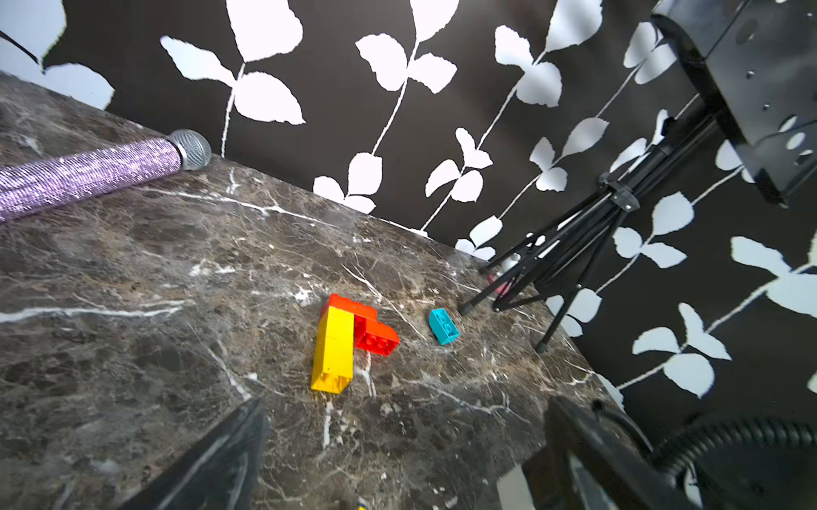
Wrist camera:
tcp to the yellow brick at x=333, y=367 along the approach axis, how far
138 millimetres
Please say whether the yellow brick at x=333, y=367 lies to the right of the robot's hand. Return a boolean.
false
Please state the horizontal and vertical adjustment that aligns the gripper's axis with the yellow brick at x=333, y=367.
left: 66 millimetres and down: 137 millimetres
